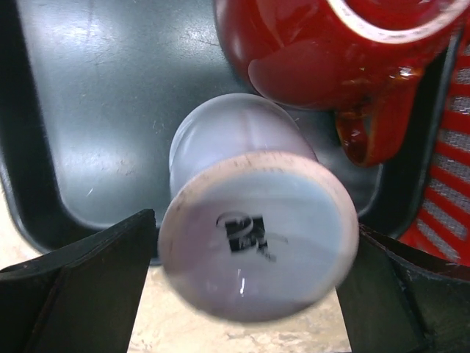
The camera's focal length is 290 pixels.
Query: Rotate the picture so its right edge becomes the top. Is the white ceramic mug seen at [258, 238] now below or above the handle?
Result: below
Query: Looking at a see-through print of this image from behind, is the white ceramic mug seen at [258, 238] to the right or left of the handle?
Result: right
